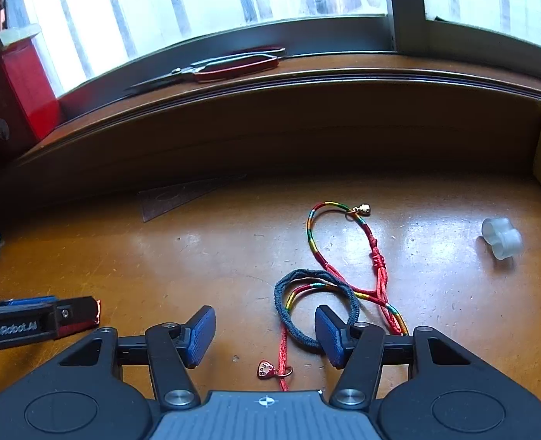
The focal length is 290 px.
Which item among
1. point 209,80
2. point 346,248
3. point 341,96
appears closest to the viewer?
point 346,248

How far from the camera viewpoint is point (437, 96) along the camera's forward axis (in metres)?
0.223

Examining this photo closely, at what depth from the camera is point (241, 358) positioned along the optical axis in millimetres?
160

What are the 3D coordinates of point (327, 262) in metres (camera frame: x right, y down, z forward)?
(0.041, 0.030, 0.203)

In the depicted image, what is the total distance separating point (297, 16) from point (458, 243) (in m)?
0.343

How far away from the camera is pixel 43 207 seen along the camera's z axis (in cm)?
39.6

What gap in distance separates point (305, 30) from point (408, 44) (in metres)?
0.137

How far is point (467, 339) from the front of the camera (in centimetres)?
13.6

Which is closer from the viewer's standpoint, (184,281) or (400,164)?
(184,281)

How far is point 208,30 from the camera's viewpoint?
1.399 ft

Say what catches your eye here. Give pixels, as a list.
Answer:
- window sill (337, 89)

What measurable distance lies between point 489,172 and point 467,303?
176 mm

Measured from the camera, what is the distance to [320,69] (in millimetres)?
246

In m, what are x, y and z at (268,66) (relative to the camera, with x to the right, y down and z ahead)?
(-0.002, -0.164, 0.278)

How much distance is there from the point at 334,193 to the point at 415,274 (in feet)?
0.353

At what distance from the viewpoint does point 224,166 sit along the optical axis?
12.15 inches

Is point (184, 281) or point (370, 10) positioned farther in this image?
point (370, 10)

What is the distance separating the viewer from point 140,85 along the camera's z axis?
1.151 ft
